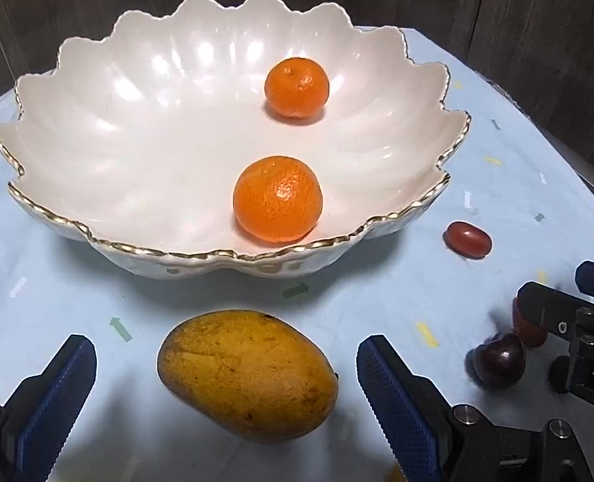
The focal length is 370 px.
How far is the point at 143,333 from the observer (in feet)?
0.533

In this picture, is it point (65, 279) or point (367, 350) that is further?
point (65, 279)

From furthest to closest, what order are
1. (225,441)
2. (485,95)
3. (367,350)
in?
(485,95), (225,441), (367,350)

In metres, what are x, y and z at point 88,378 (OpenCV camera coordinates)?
(-0.062, 0.043, 0.094)

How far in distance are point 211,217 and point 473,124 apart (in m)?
0.246

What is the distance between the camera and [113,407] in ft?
0.452

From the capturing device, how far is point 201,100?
27.3 cm

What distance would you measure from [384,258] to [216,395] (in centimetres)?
11.9

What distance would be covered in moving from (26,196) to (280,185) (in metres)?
0.115

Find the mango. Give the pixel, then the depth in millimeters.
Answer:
[248, 375], 126 millimeters

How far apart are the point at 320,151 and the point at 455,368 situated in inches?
6.25

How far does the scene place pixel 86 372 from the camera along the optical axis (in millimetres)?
93

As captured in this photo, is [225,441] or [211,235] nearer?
[225,441]

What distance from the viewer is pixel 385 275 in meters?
0.196

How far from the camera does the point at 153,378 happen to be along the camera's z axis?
150mm

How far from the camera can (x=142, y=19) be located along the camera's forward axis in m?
0.254

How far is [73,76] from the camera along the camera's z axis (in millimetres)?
217

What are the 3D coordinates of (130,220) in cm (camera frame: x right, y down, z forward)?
(-9.1, -1.2, 18.9)
